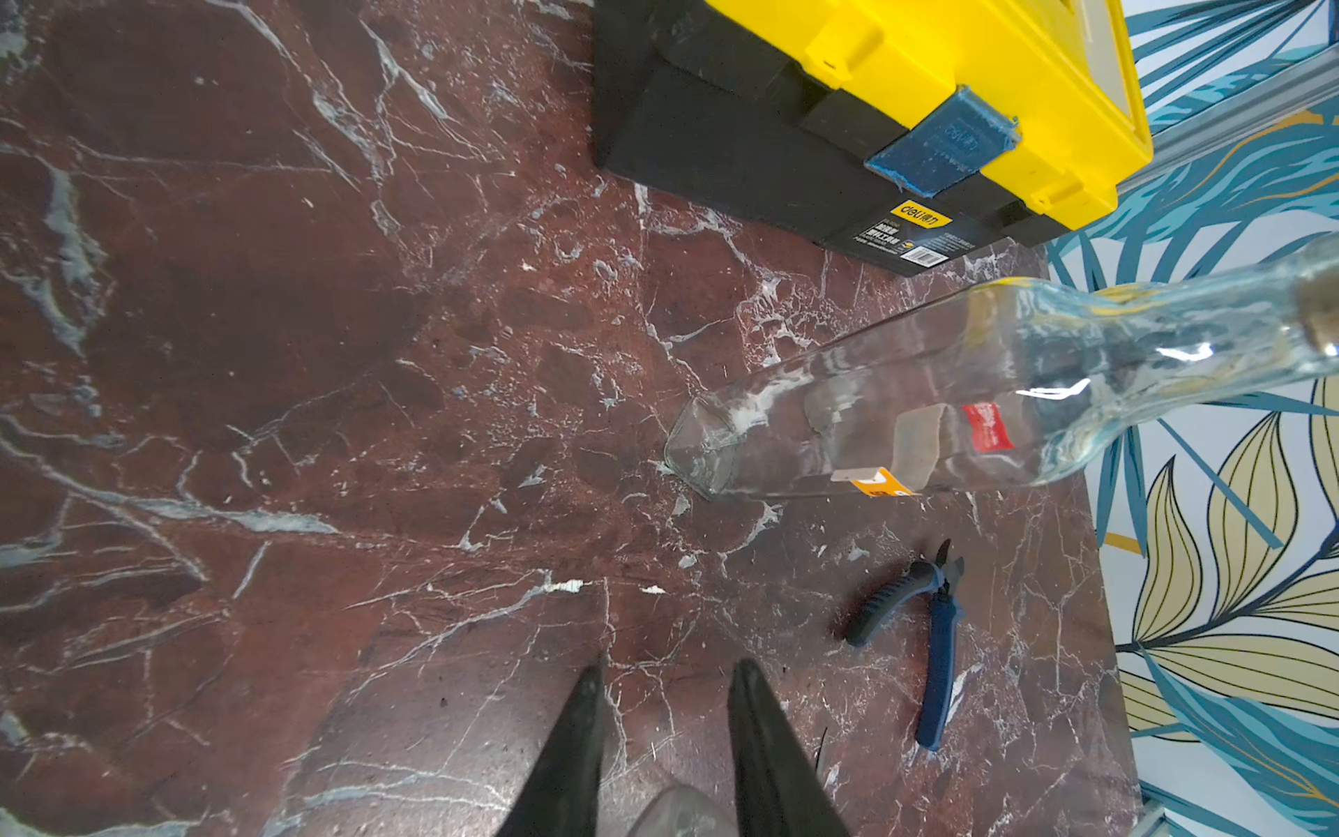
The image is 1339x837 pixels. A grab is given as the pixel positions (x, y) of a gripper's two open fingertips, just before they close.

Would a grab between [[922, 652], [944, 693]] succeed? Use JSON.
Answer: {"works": true}

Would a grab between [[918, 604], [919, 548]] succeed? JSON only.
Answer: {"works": true}

